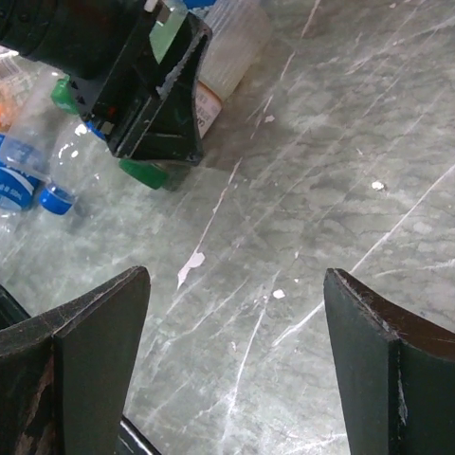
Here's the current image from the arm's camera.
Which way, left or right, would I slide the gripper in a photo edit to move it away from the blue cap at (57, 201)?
Right.
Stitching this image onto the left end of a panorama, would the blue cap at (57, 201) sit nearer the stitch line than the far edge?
No.
